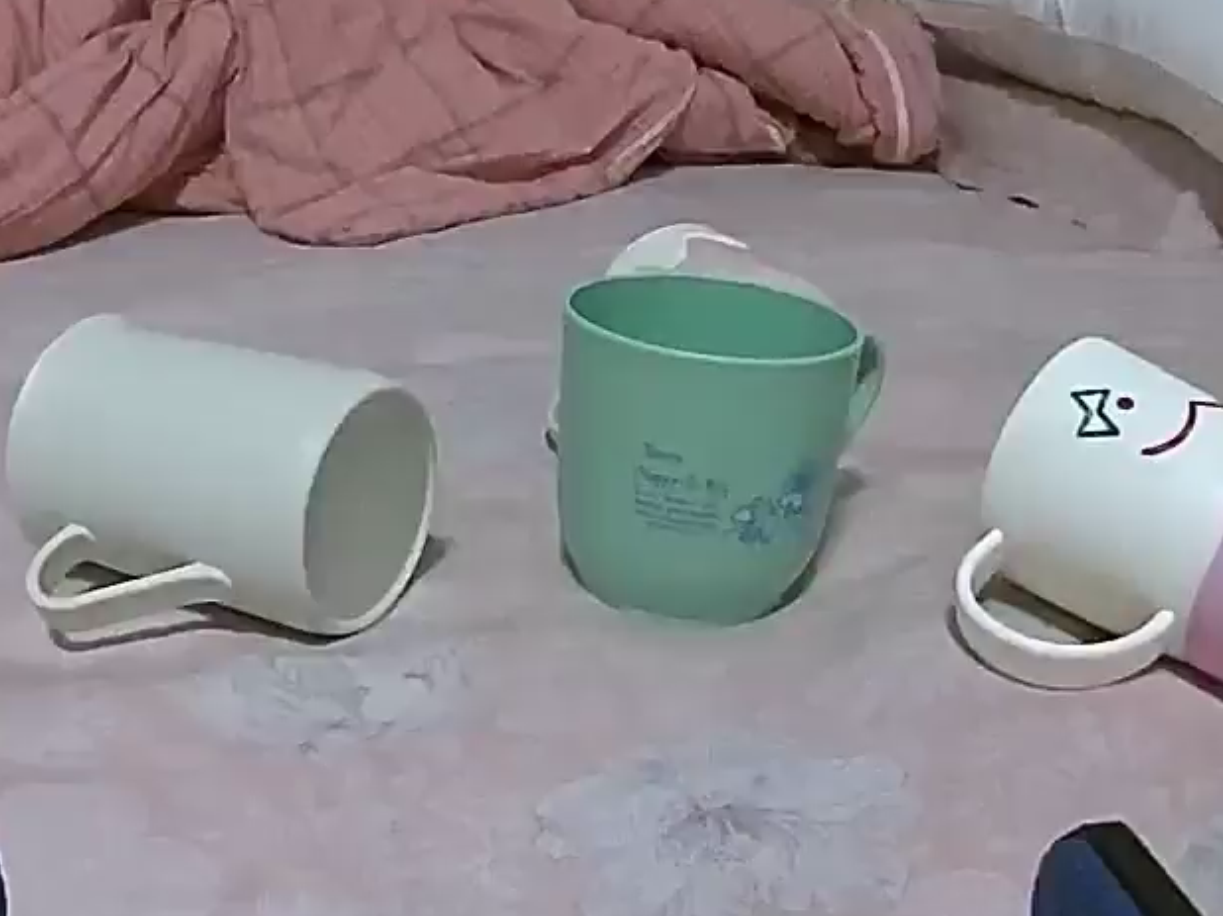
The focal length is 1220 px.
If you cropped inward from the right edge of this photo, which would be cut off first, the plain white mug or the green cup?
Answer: the green cup
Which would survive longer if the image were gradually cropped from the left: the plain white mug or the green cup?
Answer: the green cup
